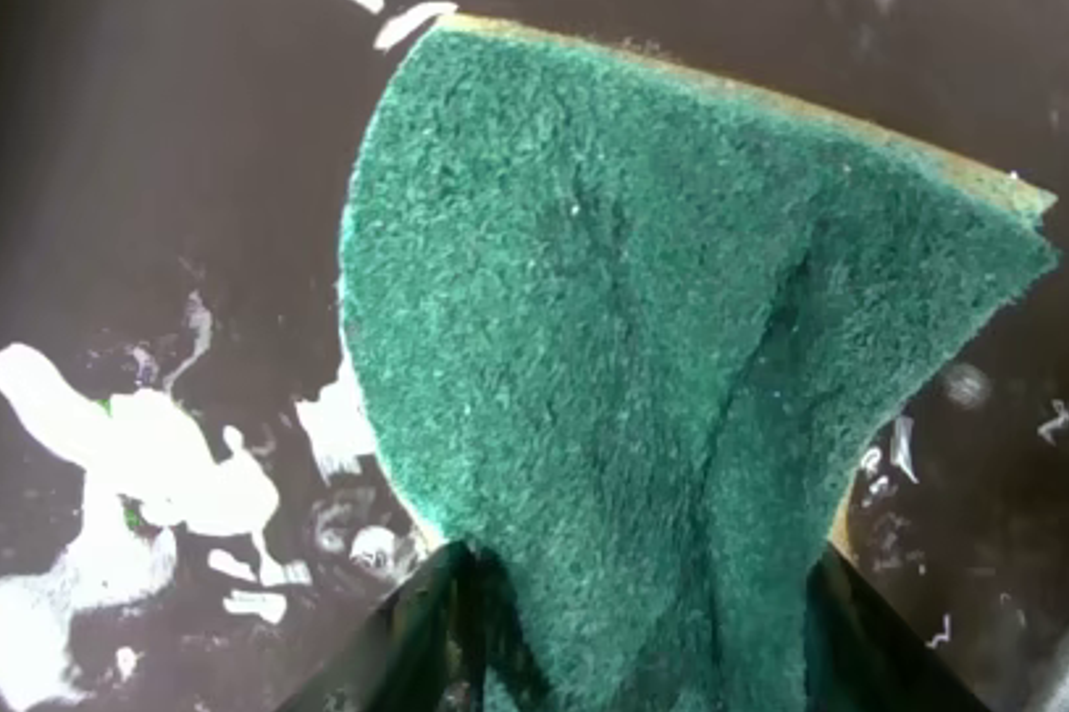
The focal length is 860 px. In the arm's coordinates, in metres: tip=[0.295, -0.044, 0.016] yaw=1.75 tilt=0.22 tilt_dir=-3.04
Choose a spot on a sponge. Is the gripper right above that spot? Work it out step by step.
Sponge: at (668, 390)
Spot straight below the gripper: (631, 587)
Offset right in the picture ~ 0.004 m
Offset up in the picture ~ 0.026 m
Picture right, in the arm's axes = (cos(yaw), sin(yaw)) = (cos(1.75), sin(1.75)) = (-0.178, 0.984)
Picture up, in the arm's axes = (-sin(yaw), cos(yaw)) = (-0.984, -0.178)
Move = offset right * picture right + offset up * picture up = 0.004 * (-0.178, 0.984) + 0.026 * (-0.984, -0.178) = (-0.026, -0.001) m
New position = tip + move = (0.295, -0.044) + (-0.026, -0.001) = (0.269, -0.045) m
Length of the move = sqrt((-0.026)**2 + (-0.001)**2) = 0.026 m
Lined up (within 0.02 m)? 0.026 >= 0.02, so no
